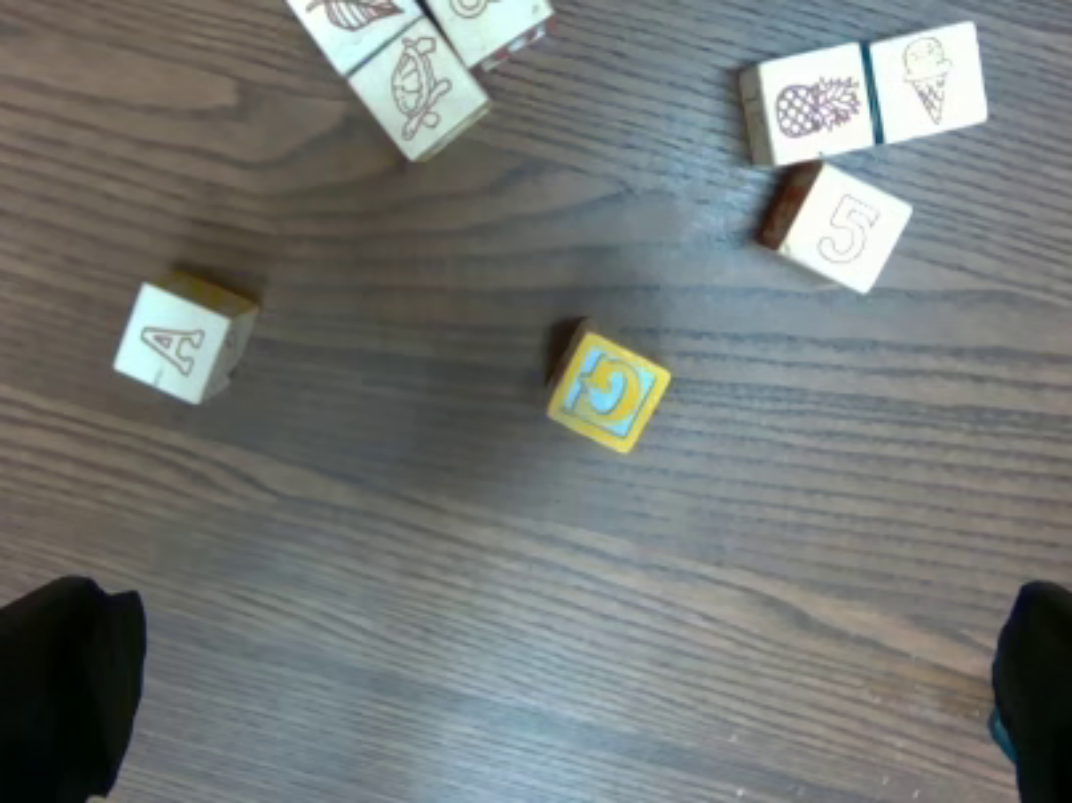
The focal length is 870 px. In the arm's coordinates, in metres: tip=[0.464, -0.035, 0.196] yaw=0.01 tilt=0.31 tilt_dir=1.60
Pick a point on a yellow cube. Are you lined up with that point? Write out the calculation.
Yellow cube: at (613, 381)
Spot straight below the gripper: (537, 338)
Gap right in the picture ≈ 0.023 m
Gap up in the picture ≈ -0.007 m
Picture right, in the arm's axes = (cos(yaw), sin(yaw)) = (cos(0.01), sin(0.01)) = (1.000, 0.010)
Picture up, in the arm's axes = (-sin(yaw), cos(yaw)) = (-0.010, 1.000)
Move = gap right × picture right + gap up × picture up = 0.023 × (1.000, 0.010) + (-0.007) × (-0.010, 1.000) = (0.023, -0.007) m
New position = tip + move = (0.464, -0.035) + (0.023, -0.007) = (0.487, -0.042) m
Length of the move = √(0.023² + (-0.007)²) = 0.024 m
Lined up (within 0.02 m)? 0.024 ≥ 0.02, so no
